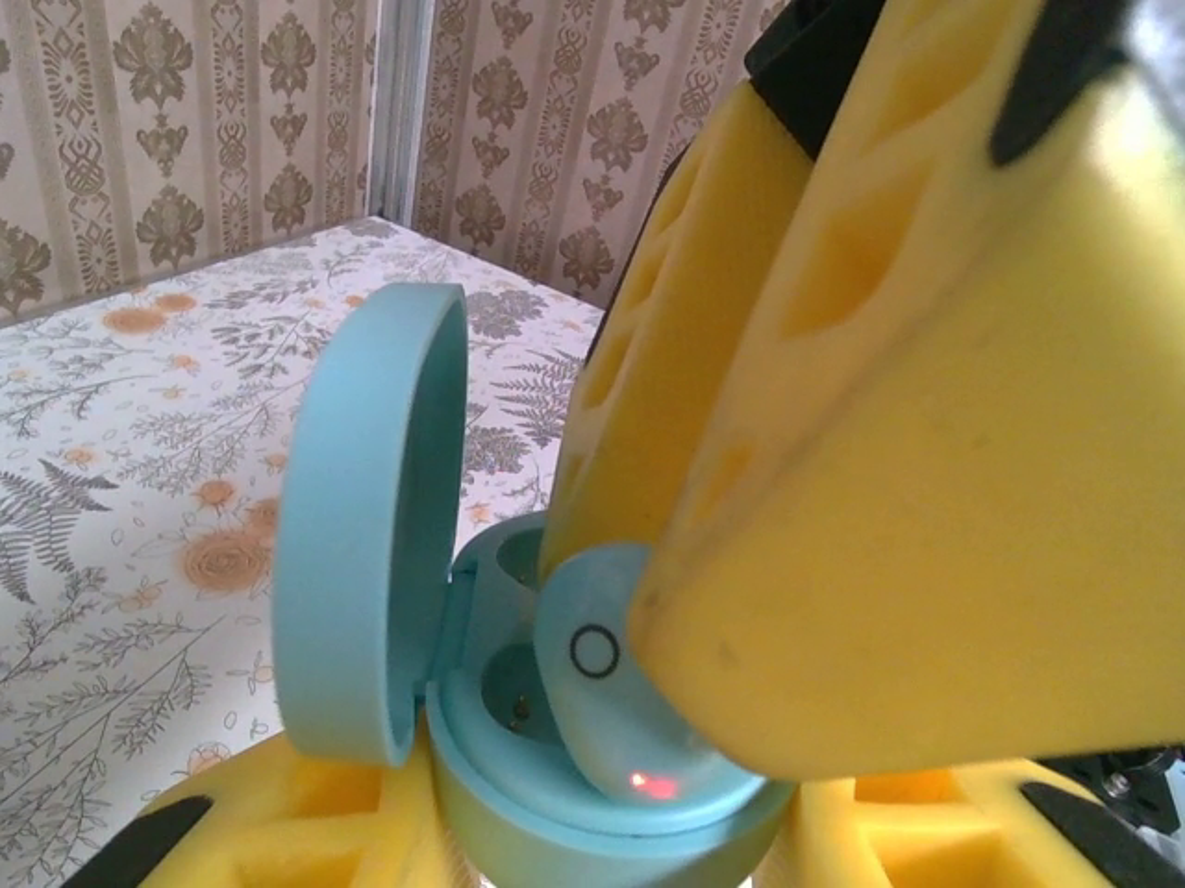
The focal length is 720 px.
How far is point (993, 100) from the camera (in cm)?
3.5
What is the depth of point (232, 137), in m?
0.650
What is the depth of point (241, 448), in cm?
45.7
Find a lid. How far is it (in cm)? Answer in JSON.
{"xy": [373, 480], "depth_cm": 5.2}
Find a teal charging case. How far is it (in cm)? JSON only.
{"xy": [376, 596], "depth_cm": 5.1}
